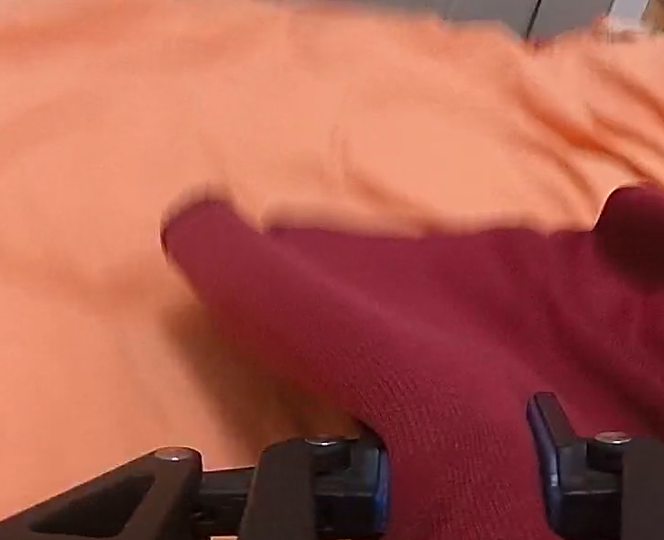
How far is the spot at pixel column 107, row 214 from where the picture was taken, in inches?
roughly 12.4 in
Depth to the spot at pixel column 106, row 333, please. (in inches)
roughly 10.0 in
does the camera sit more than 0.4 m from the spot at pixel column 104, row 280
no
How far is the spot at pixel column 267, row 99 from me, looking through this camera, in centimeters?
roughly 47.1 cm
